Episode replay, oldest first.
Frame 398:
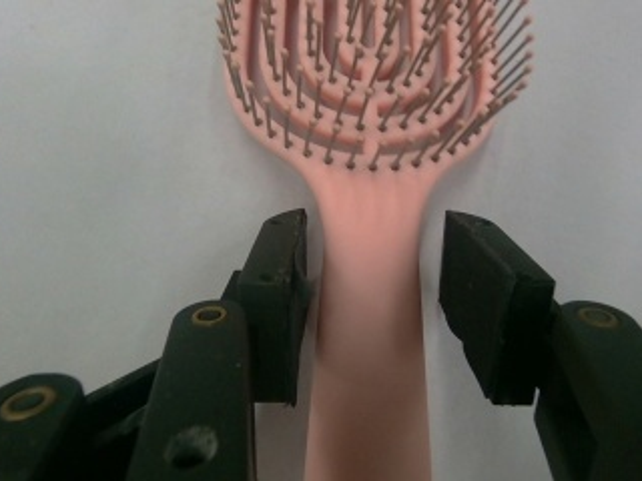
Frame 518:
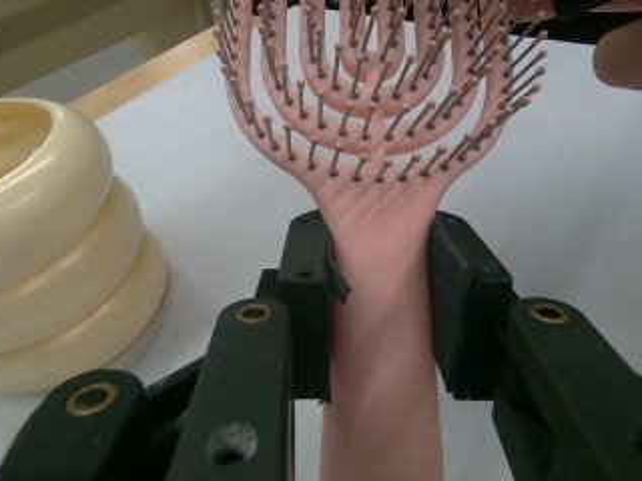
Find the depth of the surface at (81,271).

17.4 cm

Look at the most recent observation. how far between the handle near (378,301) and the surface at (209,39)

51.8 cm

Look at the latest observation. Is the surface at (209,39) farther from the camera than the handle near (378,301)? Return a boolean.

true

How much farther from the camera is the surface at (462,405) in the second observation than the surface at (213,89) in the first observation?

5.7 cm

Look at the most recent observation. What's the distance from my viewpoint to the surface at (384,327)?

9.0 cm

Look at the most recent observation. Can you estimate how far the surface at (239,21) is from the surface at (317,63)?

2.0 cm

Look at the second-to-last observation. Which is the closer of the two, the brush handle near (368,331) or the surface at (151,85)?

the brush handle near (368,331)

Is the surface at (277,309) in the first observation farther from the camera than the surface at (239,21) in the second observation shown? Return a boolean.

false

